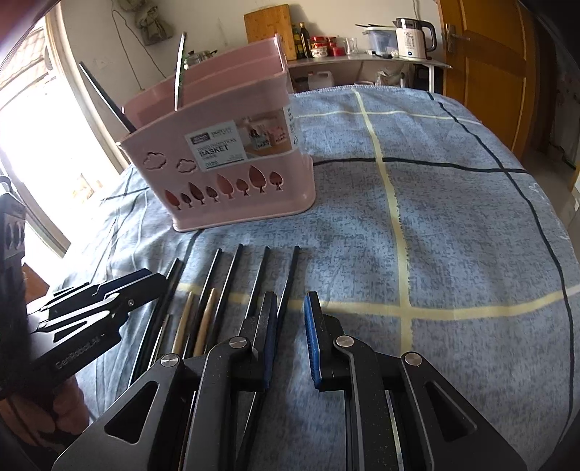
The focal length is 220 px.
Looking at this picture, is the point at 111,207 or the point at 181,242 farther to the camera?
the point at 111,207

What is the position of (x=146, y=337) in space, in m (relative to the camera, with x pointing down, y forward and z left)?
(0.074, 0.137, 0.111)

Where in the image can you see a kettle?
[411, 37]

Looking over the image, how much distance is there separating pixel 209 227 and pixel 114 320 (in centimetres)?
12.0

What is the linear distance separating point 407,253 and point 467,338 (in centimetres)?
7.0

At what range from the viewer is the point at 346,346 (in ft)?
0.24

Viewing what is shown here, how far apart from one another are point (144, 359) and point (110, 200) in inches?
14.14

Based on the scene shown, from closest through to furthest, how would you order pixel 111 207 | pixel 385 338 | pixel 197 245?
pixel 385 338, pixel 197 245, pixel 111 207

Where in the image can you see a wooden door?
[486, 65]

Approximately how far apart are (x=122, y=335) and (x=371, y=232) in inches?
8.71

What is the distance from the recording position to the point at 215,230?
0.19 metres

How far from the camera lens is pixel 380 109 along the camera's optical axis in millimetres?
287

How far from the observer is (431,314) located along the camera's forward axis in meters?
0.10

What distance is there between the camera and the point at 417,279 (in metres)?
0.12

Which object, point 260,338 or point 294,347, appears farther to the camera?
point 294,347

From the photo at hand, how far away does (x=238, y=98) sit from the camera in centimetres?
11.2

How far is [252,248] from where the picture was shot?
168 mm

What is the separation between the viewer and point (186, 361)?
71 millimetres

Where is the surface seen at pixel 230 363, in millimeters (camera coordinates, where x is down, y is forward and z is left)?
(41, 66, 20)
